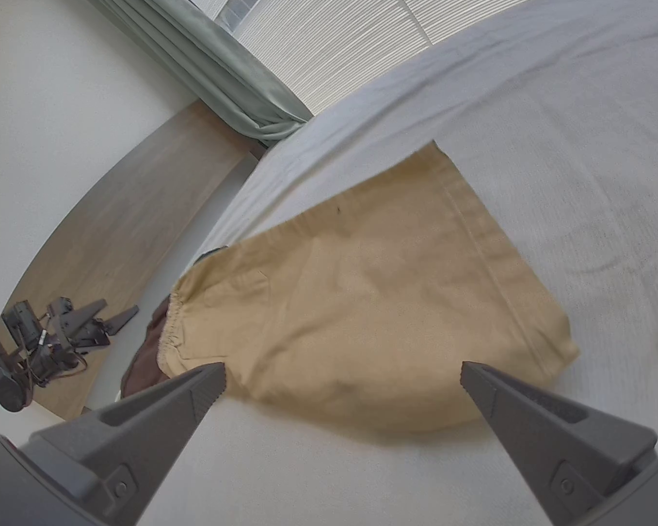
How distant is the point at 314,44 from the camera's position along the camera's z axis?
2.867 ft

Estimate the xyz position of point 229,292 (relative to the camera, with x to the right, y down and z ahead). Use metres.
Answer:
(-0.148, 0.045, 0.364)

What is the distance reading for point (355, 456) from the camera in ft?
0.48

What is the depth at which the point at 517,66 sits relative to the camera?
0.25 metres

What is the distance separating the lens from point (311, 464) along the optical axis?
16.1 centimetres

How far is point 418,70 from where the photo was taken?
1.790ft

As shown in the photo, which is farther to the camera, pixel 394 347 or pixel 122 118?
pixel 122 118

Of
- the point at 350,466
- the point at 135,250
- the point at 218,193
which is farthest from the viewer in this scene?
the point at 218,193

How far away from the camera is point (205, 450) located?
0.808 feet

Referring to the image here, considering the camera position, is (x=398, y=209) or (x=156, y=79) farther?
(x=156, y=79)

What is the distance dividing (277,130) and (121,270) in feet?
3.00

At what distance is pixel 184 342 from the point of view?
13.36 inches

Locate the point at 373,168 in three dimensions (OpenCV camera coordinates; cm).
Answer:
(6.5, -13.9, 35.2)

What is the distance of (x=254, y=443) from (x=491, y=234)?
0.891 ft

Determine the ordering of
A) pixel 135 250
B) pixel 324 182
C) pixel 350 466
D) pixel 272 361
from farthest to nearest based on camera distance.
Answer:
pixel 135 250, pixel 324 182, pixel 272 361, pixel 350 466

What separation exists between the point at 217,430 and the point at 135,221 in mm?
887

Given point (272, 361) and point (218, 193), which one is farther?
point (218, 193)

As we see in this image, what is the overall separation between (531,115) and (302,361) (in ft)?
1.07

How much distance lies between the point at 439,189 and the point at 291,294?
19.3cm

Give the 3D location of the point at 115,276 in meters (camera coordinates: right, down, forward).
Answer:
(-0.750, 0.061, 0.731)

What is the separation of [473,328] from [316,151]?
617 millimetres

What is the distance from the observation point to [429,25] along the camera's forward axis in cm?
69.8

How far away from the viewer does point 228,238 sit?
2.172ft
